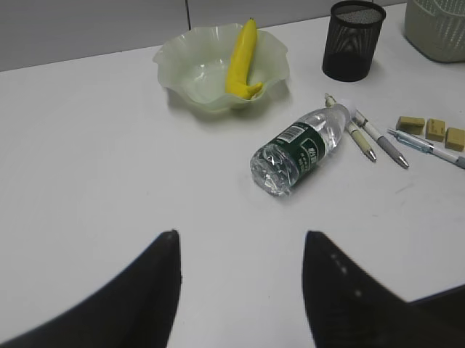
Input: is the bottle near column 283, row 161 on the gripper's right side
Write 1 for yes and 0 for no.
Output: 1
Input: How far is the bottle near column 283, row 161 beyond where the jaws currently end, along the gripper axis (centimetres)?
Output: 28.2
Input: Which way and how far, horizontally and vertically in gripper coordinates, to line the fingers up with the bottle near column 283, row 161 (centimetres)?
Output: right: 5.4; down: 7.1
